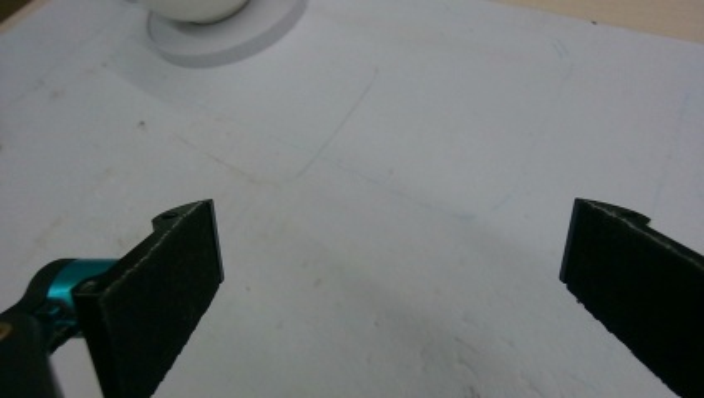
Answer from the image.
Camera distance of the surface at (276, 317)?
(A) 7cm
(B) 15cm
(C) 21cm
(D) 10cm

C

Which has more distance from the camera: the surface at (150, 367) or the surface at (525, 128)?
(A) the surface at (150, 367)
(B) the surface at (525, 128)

B

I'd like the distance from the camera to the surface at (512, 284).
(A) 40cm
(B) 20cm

B

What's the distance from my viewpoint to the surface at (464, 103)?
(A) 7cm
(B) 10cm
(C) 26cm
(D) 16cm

C

